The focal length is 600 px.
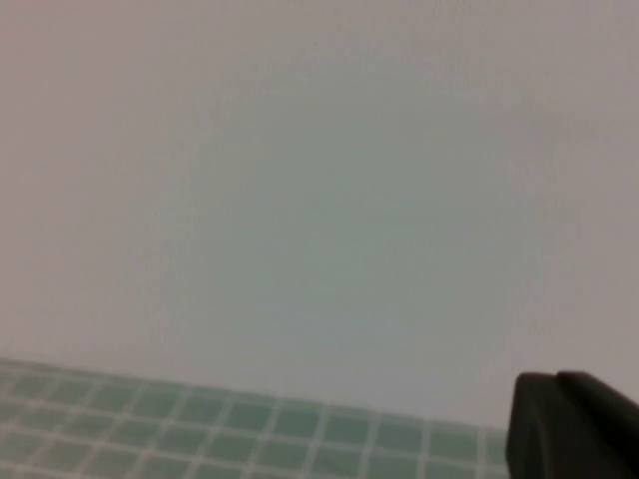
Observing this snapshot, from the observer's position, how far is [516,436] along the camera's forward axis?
11.2cm

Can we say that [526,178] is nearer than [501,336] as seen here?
Yes

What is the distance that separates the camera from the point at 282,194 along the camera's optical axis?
1.697ft

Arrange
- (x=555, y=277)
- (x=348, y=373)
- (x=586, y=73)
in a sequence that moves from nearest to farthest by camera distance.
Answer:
1. (x=586, y=73)
2. (x=555, y=277)
3. (x=348, y=373)

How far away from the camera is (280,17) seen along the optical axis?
46.9 centimetres

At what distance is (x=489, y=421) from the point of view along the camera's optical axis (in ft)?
1.83

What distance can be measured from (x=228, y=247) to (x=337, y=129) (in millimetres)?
149

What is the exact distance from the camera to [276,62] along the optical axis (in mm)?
481

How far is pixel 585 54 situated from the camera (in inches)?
17.07

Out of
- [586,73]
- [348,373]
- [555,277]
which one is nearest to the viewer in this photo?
[586,73]

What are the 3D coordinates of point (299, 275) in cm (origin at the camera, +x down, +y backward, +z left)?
(2.7, -54.2, 1.1)

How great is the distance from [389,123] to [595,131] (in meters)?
0.15

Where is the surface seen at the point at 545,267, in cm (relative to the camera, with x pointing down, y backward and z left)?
(1.8, -49.4, -19.1)

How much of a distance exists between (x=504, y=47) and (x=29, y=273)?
0.48 metres

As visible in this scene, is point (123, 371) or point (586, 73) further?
point (123, 371)

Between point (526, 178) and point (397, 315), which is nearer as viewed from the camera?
point (526, 178)

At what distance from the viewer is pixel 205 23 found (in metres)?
0.48

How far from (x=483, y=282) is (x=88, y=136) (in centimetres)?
36.6

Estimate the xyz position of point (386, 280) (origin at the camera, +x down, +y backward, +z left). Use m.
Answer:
(0.030, -0.526, -0.066)

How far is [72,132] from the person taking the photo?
21.20 inches

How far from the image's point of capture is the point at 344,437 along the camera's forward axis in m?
0.53

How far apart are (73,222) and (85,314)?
98mm

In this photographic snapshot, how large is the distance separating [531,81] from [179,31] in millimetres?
276
